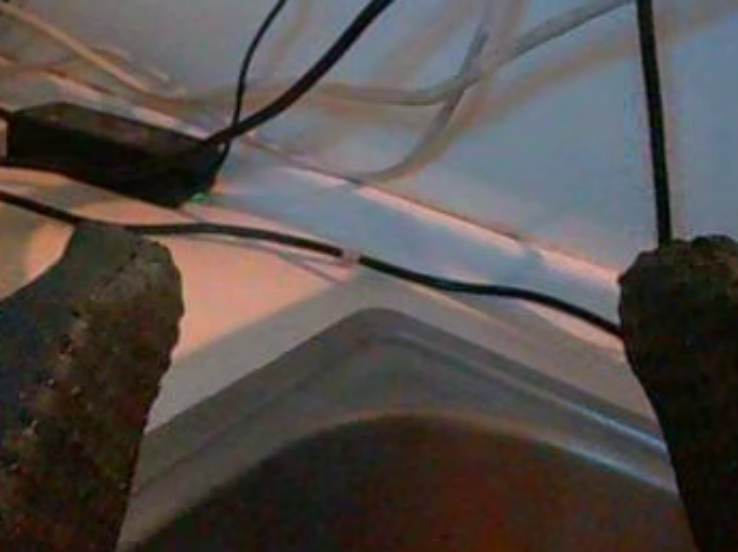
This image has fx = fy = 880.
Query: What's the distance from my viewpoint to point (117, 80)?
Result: Its depth is about 57.0cm.
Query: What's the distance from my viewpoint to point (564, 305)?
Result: Its depth is about 46.0cm.
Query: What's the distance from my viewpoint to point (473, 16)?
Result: Its depth is about 42.7cm.
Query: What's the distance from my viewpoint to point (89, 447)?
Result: Its depth is about 7.5cm.
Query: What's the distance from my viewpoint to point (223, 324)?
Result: Its depth is about 41.3cm.
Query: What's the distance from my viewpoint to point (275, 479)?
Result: Its depth is about 34.0cm.
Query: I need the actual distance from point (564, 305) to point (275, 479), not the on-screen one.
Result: Approximately 19.4cm.
